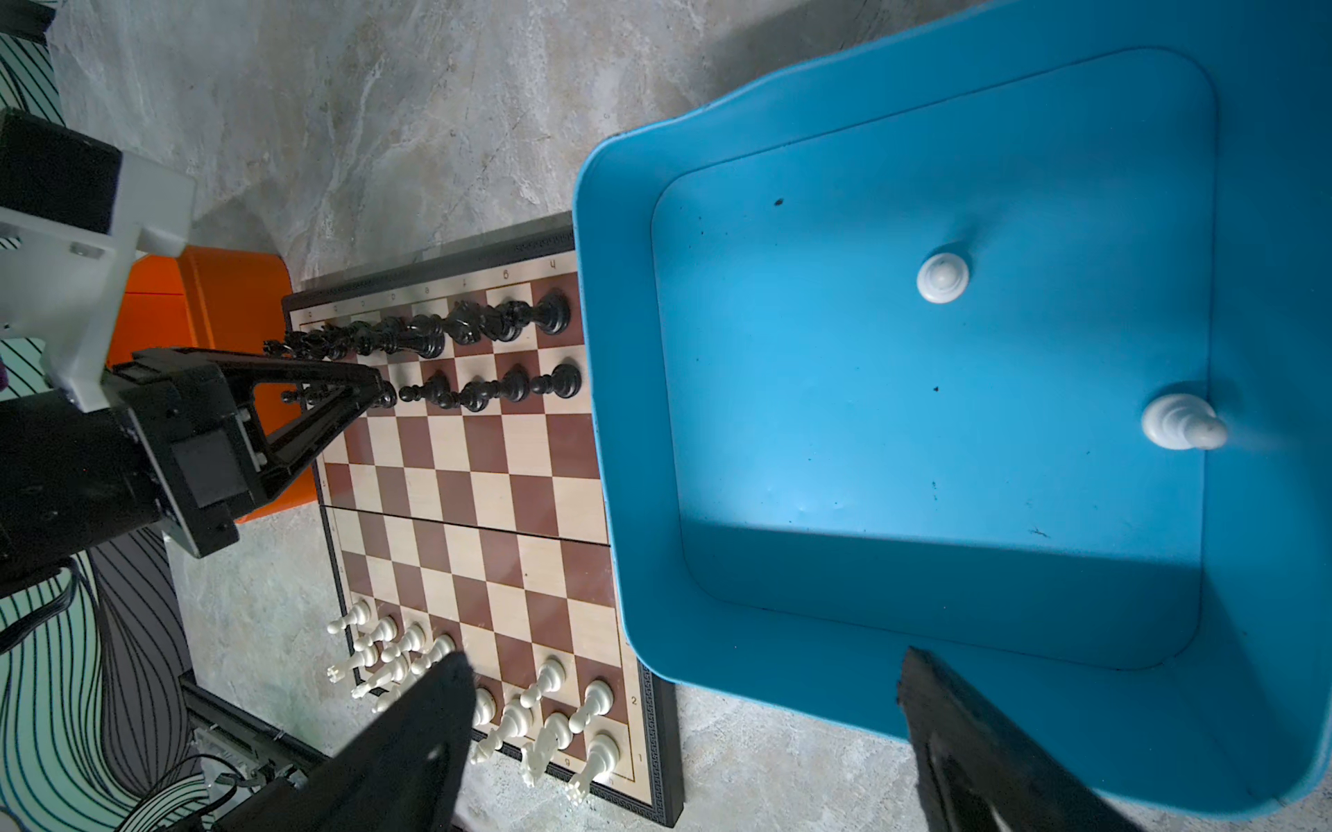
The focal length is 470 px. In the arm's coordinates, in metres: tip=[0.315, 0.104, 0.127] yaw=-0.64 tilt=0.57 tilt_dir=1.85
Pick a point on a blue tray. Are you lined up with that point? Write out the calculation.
Blue tray: pixel (885, 472)
Where the gripper would land: (805, 500)
Error right in the picture: about 0.031 m
Error up in the picture: about 0.015 m
Picture right, in the arm's axes = (cos(yaw), sin(yaw)) = (cos(-0.64), sin(-0.64)) = (0.802, -0.597)
Picture up, in the arm's axes = (-sin(yaw), cos(yaw)) = (0.597, 0.802)
Move = error right * picture right + error up * picture up = 0.031 * (0.802, -0.597) + 0.015 * (0.597, 0.802) = (0.034, -0.006) m
Goal = tip + move = (0.315, 0.104) + (0.034, -0.006) = (0.349, 0.098) m
Distance to move = sqrt(0.034^2 + (-0.006)^2) = 0.035 m
Lined up (within 0.02 m)? 0.035 >= 0.02, so no
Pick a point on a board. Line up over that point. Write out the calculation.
Board: pixel (460, 500)
Where the gripper would land: (805, 500)
Error right in the picture: about -0.200 m
Error up in the picture: about -0.024 m
Picture right, in the arm's axes = (cos(yaw), sin(yaw)) = (cos(-0.64), sin(-0.64)) = (0.802, -0.597)
Picture up, in the arm's axes = (-sin(yaw), cos(yaw)) = (0.597, 0.802)
Move = error right * picture right + error up * picture up = -0.200 * (0.802, -0.597) + (-0.024) * (0.597, 0.802) = (-0.175, 0.100) m
Goal = tip + move = (0.315, 0.104) + (-0.175, 0.100) = (0.140, 0.204) m
Distance to move = sqrt((-0.175)^2 + 0.100^2) = 0.202 m
Lined up already (within 0.02 m)? 0.202 >= 0.02, so no
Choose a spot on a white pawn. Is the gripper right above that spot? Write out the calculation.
White pawn: pixel (599, 697)
Where the gripper would land: (805, 500)
Error right in the picture: about -0.099 m
Error up in the picture: about -0.108 m
Picture right, in the arm's axes = (cos(yaw), sin(yaw)) = (cos(-0.64), sin(-0.64)) = (0.802, -0.597)
Picture up, in the arm's axes = (-sin(yaw), cos(yaw)) = (0.597, 0.802)
Move = error right * picture right + error up * picture up = -0.099 * (0.802, -0.597) + (-0.108) * (0.597, 0.802) = (-0.144, -0.028) m
Goal = tip + move = (0.315, 0.104) + (-0.144, -0.028) = (0.171, 0.076) m
Distance to move = sqrt((-0.144)^2 + (-0.028)^2) = 0.147 m
Lined up (within 0.02 m)? 0.147 >= 0.02, so no
